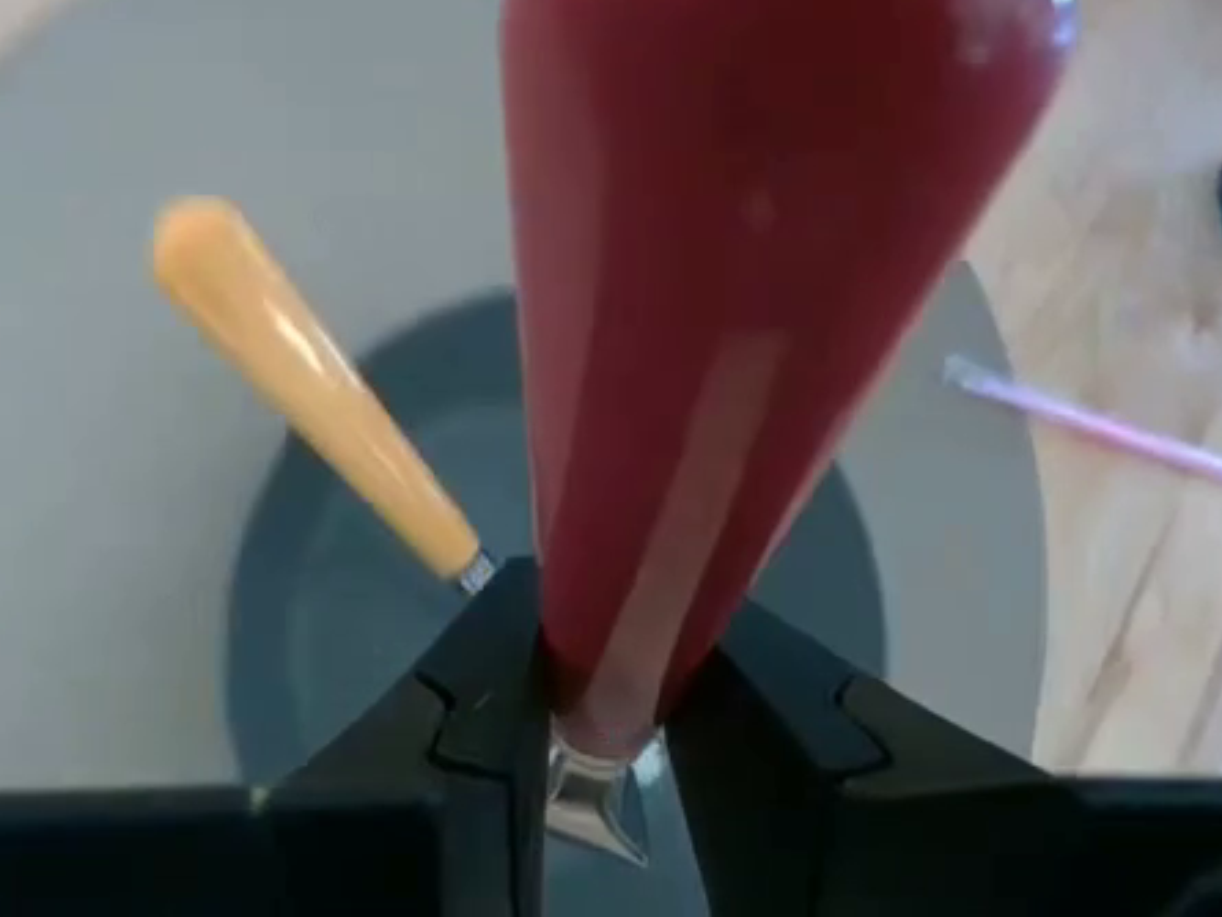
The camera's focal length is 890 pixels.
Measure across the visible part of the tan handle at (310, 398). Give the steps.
Real size ≈ 9.7 cm
Edges: (169, 206), (443, 577)
Apparent size = √((443 − 169)² + (577 − 206)²) = 461 px
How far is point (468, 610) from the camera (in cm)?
9.0
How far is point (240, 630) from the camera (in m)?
0.227
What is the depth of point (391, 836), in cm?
3.5
